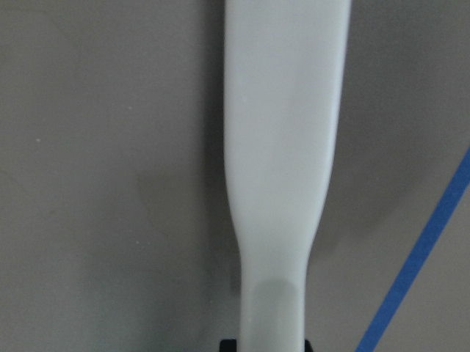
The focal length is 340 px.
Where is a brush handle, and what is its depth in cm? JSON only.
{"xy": [284, 45], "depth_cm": 12.4}
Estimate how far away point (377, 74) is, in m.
0.160
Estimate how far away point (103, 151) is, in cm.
16.8
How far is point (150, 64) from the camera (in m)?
0.158
